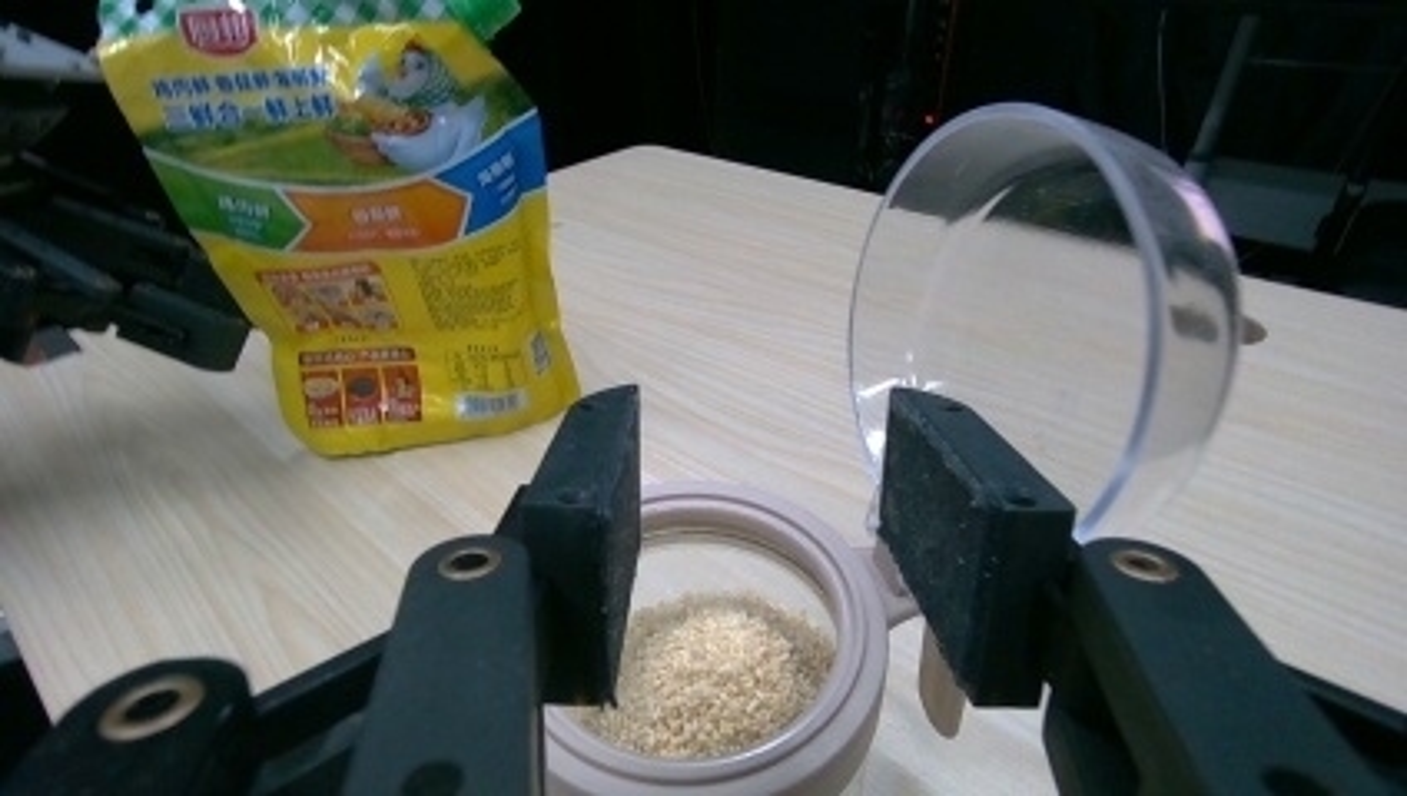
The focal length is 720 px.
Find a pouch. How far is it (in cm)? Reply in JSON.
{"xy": [366, 230], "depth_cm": 28.3}
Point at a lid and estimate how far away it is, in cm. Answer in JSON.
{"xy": [1046, 300], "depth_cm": 13.9}
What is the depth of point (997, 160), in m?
0.131
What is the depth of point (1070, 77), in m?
1.692
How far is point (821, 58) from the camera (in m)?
1.643
